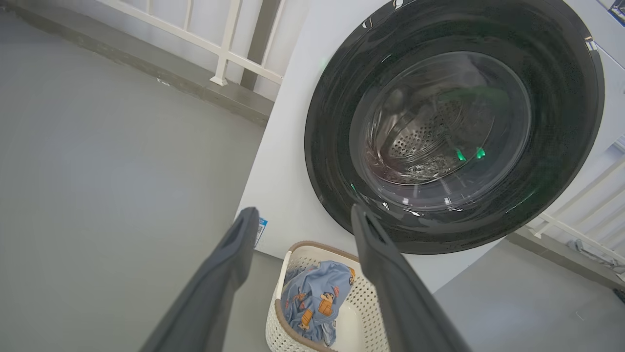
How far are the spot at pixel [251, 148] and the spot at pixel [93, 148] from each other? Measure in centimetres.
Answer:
50 cm
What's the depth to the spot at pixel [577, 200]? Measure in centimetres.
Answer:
131 cm
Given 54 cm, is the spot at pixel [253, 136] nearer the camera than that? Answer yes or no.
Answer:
No
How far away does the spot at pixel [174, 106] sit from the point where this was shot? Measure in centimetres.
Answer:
100 cm
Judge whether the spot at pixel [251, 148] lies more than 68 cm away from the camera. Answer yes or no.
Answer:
Yes
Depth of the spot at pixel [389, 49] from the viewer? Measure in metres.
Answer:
0.34 m
